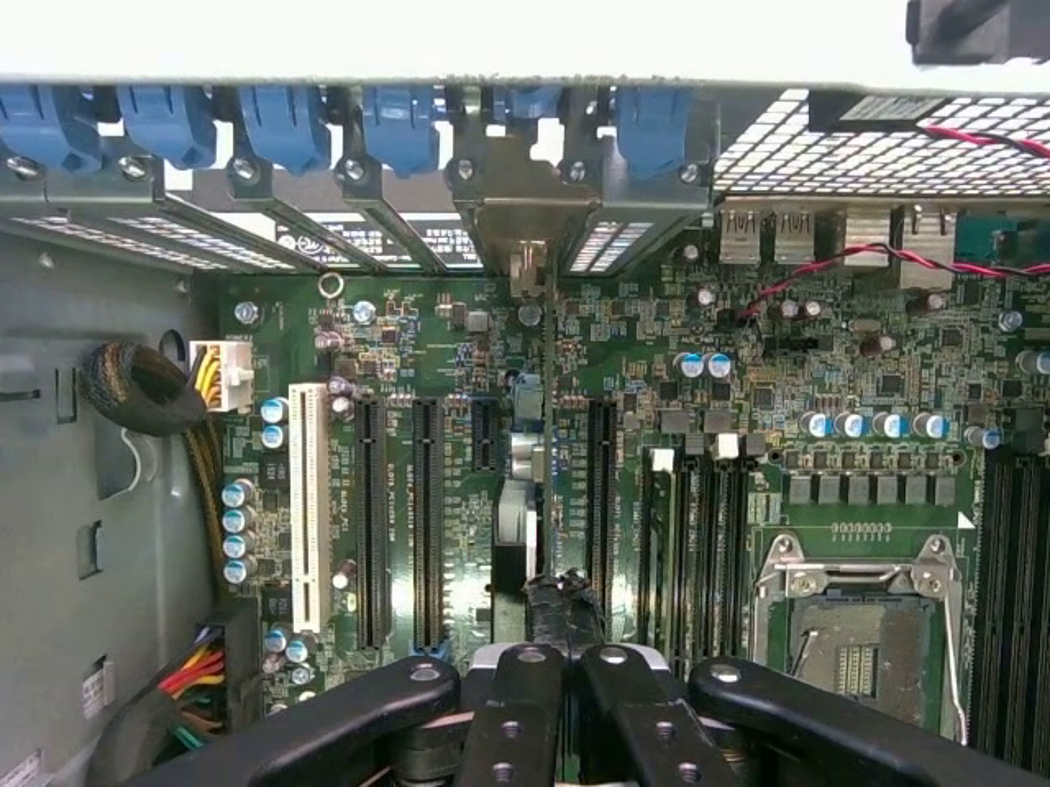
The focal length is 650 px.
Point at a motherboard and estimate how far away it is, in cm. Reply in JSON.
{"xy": [760, 487], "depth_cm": 23.1}
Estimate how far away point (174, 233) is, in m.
0.153
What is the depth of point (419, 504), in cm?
23.2
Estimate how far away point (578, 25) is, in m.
0.077
